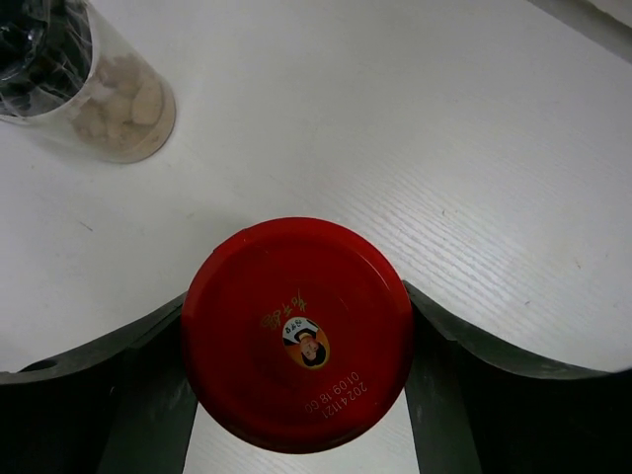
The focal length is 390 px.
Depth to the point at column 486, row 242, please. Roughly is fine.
About 9 inches from the camera.
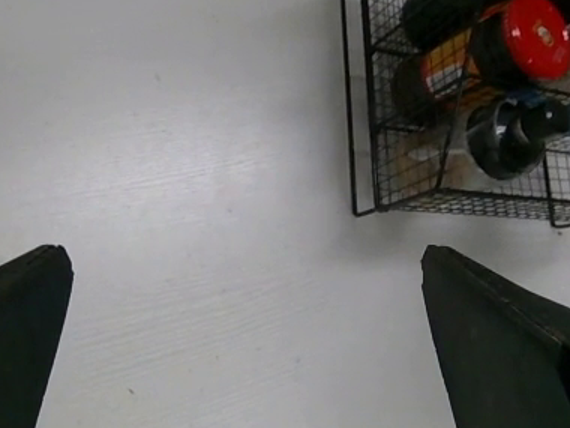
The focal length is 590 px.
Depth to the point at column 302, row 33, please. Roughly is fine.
About 21 inches from the camera.
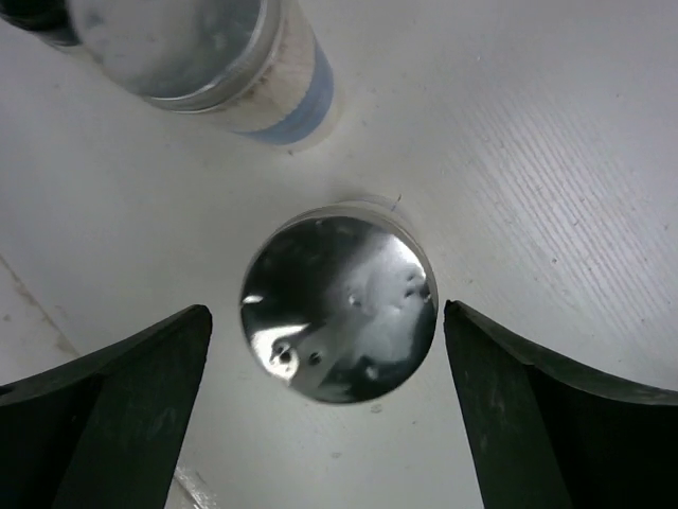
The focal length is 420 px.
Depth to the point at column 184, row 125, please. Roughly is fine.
About 10 inches from the camera.
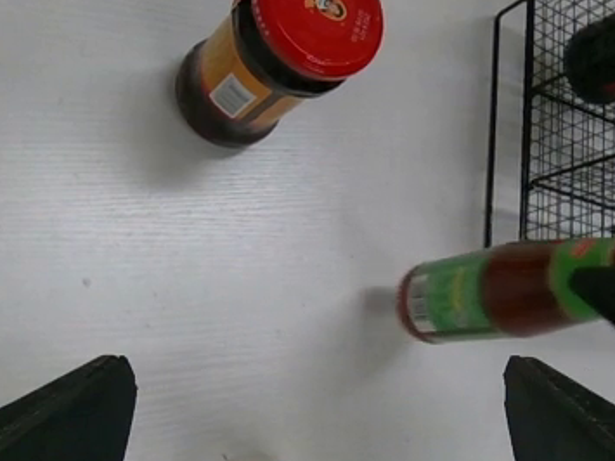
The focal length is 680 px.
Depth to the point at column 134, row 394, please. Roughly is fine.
About 6 inches from the camera.
